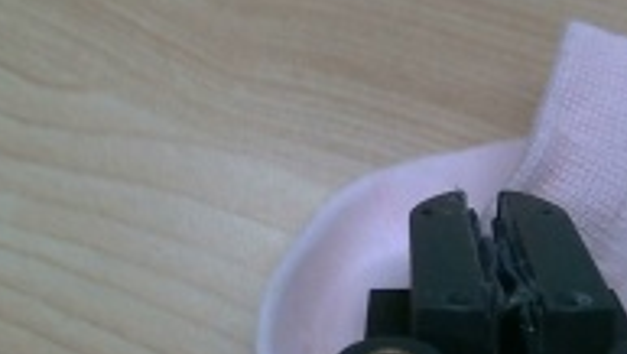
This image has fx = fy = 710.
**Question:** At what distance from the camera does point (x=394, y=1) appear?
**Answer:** Around 16.0 centimetres.

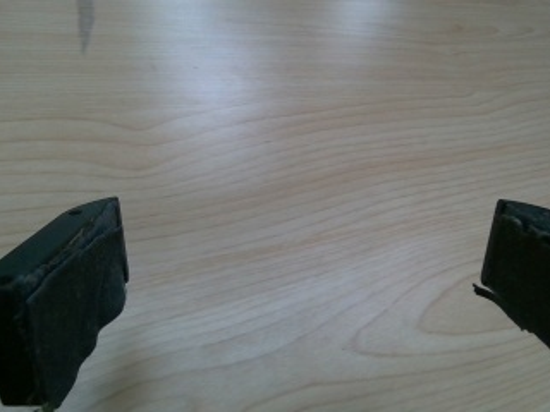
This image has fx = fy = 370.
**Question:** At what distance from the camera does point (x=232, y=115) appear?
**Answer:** Around 18.9 centimetres.

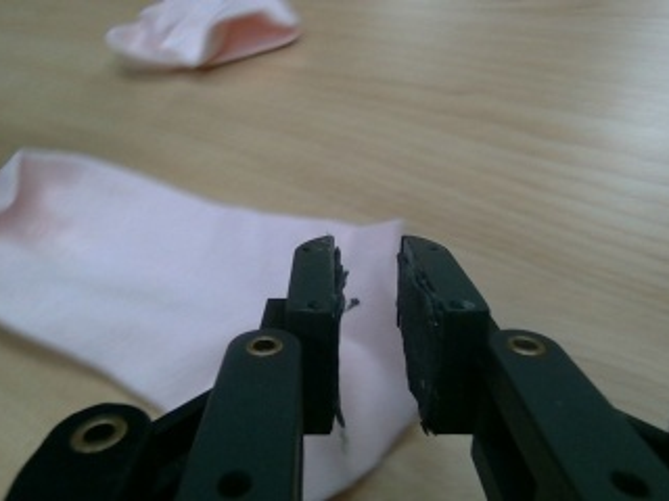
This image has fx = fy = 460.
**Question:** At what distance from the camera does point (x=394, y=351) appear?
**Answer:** Around 12.6 centimetres.

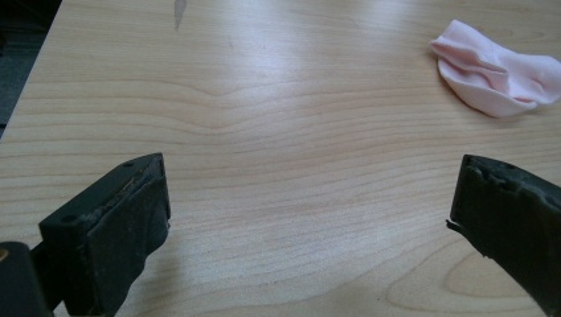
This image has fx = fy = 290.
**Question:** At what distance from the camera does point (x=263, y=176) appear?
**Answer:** Around 13.3 centimetres.

